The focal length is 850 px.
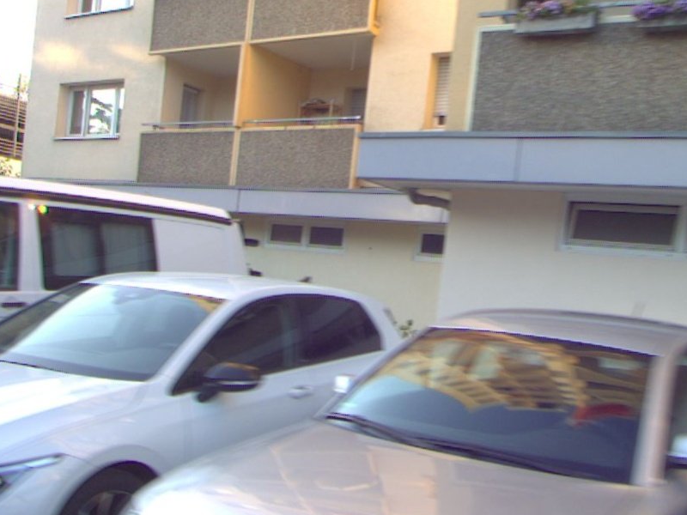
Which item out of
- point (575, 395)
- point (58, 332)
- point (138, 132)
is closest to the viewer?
point (58, 332)

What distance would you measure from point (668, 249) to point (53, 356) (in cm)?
587

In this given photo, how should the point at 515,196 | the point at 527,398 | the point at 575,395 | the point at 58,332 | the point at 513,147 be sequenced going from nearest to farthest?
1. the point at 527,398
2. the point at 58,332
3. the point at 575,395
4. the point at 513,147
5. the point at 515,196

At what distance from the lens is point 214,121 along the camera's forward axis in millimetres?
19595

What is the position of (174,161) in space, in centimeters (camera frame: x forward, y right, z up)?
(1751, -336, 183)

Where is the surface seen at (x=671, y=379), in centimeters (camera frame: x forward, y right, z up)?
(325, 130, -46)

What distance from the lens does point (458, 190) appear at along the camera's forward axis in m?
9.27

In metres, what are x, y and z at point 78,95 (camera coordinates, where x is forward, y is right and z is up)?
(21.30, -6.35, 3.70)

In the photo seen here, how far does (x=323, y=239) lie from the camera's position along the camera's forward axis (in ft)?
57.4

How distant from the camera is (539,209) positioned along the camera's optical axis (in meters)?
8.74

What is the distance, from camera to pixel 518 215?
29.2ft

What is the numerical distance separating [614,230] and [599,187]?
0.93 meters

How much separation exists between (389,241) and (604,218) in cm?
642

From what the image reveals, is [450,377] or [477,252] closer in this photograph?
[450,377]

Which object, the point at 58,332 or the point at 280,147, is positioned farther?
the point at 280,147

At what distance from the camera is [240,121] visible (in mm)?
16443

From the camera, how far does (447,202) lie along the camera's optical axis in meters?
10.5

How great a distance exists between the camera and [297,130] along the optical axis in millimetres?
15549

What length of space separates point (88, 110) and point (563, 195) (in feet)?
48.5

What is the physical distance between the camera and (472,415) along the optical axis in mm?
4478

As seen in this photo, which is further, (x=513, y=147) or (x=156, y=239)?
(x=513, y=147)

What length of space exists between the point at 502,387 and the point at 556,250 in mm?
4422

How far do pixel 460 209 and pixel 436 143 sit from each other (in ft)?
3.12
